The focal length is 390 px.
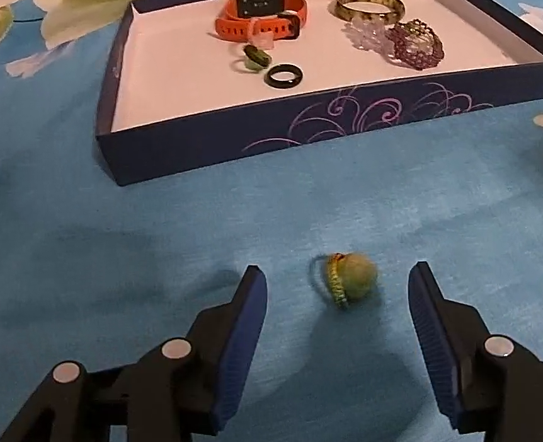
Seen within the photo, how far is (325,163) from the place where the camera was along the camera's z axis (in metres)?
0.183

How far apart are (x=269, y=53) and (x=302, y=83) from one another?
0.144ft

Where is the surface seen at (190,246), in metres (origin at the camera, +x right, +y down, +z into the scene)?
(-0.034, 0.011, 0.159)

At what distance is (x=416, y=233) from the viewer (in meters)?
0.154

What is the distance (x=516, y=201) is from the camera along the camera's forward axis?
159mm

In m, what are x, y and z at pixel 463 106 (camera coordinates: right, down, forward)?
(0.110, -0.065, 0.196)

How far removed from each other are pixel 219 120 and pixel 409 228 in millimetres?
95

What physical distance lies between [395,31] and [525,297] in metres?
0.195

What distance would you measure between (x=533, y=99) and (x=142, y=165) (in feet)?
0.798

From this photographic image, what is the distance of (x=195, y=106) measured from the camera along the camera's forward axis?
0.710ft

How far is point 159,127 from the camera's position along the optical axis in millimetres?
163

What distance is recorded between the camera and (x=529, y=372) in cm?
6.2

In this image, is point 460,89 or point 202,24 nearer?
point 460,89

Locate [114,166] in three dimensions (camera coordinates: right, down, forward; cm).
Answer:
(-7.5, -2.4, 17.3)

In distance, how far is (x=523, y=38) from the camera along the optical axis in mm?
227

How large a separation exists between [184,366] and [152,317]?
6.8cm

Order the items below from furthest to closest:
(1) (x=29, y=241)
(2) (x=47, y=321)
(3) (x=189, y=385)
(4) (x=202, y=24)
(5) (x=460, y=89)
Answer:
(4) (x=202, y=24) > (5) (x=460, y=89) > (1) (x=29, y=241) > (2) (x=47, y=321) > (3) (x=189, y=385)

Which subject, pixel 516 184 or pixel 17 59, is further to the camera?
pixel 17 59

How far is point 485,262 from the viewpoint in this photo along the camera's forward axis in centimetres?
14.2

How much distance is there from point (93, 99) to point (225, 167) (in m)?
0.121

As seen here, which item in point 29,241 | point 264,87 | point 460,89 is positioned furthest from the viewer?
point 264,87

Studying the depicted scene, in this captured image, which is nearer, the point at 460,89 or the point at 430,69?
the point at 460,89

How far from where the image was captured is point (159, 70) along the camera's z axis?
0.801ft
